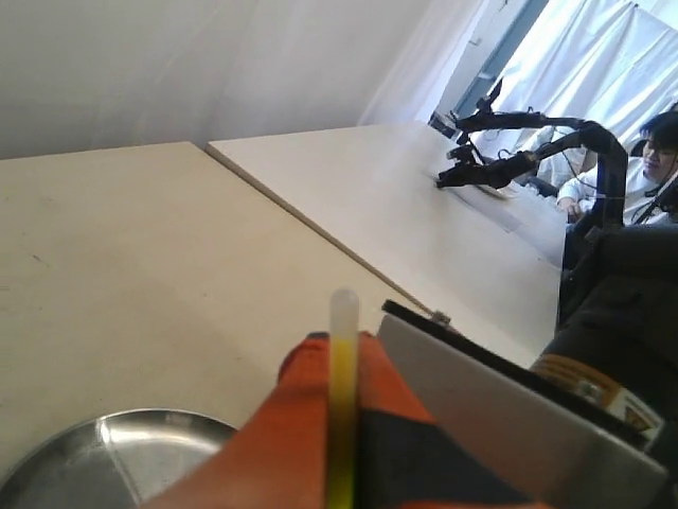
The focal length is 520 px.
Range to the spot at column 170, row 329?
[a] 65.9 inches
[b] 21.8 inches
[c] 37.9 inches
b
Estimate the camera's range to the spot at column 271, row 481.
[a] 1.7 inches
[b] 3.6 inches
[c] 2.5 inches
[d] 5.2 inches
c
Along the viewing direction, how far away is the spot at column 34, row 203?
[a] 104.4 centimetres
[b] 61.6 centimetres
b
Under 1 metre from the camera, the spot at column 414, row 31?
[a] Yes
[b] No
b
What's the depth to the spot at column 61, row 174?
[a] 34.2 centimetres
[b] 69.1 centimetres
b
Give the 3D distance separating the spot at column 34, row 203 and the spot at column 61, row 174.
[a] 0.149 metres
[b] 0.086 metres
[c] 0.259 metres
b
